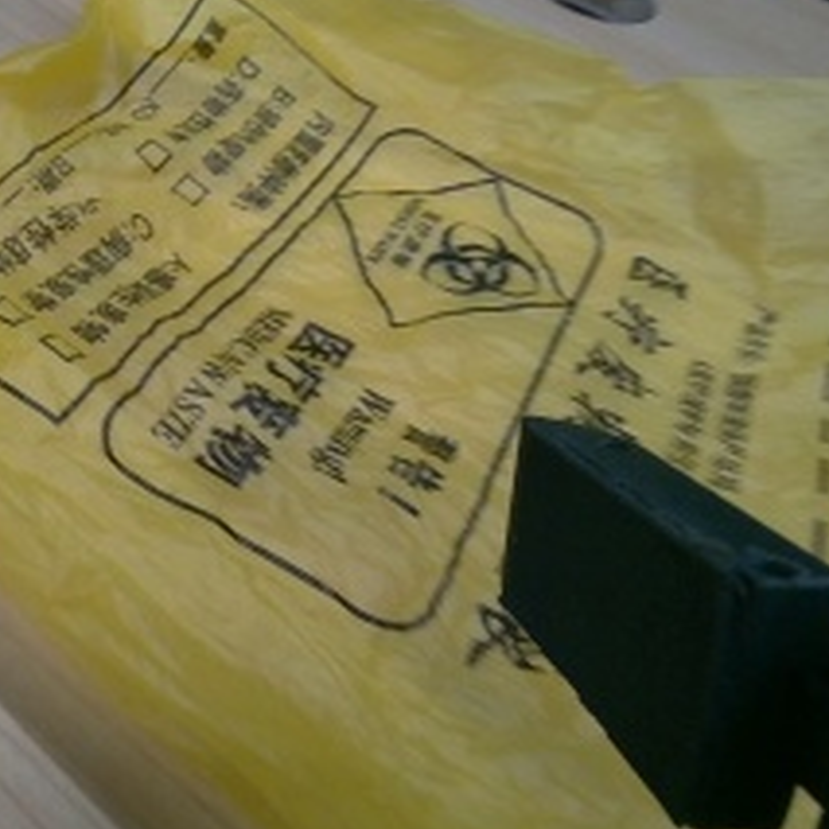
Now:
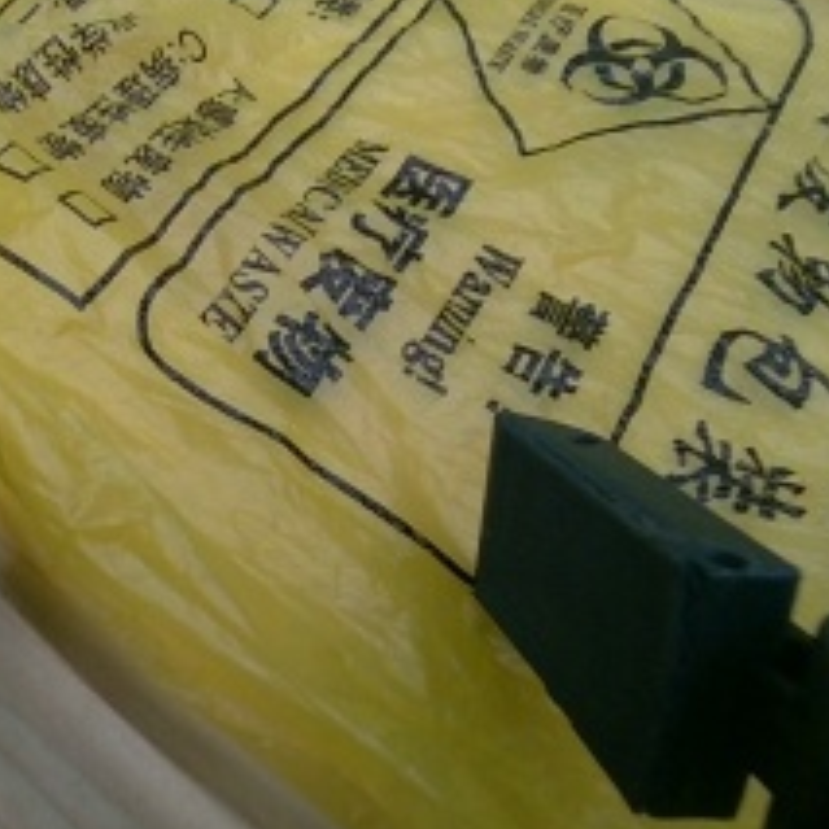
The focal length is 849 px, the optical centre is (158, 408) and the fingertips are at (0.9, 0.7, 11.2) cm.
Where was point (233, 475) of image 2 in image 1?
[177, 550]
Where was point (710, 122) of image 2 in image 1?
[527, 311]
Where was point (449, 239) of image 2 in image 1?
[339, 383]
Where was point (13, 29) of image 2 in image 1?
[1, 208]
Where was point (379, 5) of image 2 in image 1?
[287, 201]
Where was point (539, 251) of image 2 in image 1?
[406, 395]
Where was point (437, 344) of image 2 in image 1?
[337, 451]
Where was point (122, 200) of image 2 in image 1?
[89, 342]
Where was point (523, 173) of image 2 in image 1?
[393, 340]
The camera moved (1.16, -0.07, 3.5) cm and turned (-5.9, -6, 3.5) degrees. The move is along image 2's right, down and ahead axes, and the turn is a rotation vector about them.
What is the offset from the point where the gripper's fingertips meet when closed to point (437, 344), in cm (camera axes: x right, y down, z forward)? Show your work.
Match in image 1: (337, 451)
Lens distortion: small, but there's too little parallax to triangulate reliably
Estimated depth ≈ 10.4 cm
Right of the camera = (x - centre x) * depth / focal length = (437 - 158) * 10.4 / 849 = 3.4 cm
Down from the camera = (y - centre y) * depth / focal length = (344 - 408) * 10.4 / 849 = -0.8 cm
From the fingertips = (right, down, depth) - fingertips = (3.4, -0.8, 10.4) - (0.9, 0.7, 11.2) = (2.5, -1.5, -0.8) cm
Between the fingers? maybe
